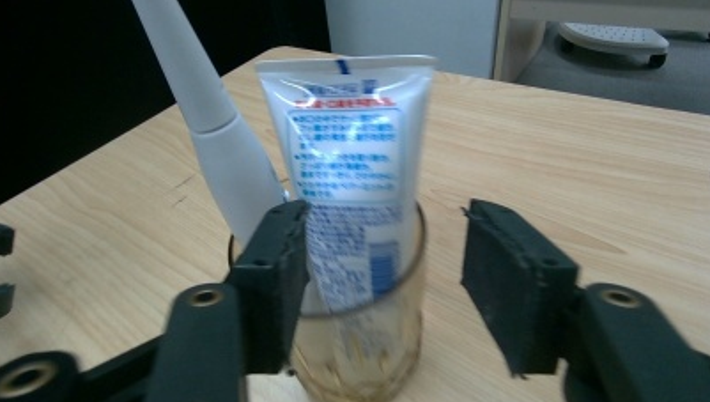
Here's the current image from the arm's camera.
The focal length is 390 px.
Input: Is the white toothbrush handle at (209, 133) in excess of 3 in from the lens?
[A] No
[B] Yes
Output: [B] Yes
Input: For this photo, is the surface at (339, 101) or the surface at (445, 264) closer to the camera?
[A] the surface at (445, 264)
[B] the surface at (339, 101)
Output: [B] the surface at (339, 101)
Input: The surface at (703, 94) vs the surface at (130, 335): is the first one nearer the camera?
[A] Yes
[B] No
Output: [B] No
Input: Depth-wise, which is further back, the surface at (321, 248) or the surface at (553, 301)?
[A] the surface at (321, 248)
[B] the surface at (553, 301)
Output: [A] the surface at (321, 248)
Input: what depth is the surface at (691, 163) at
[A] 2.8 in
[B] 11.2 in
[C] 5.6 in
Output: [B] 11.2 in
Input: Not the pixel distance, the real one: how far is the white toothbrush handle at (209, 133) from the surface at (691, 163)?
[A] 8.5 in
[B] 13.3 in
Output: [B] 13.3 in
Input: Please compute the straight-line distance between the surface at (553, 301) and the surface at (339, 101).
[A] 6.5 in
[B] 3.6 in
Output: [B] 3.6 in
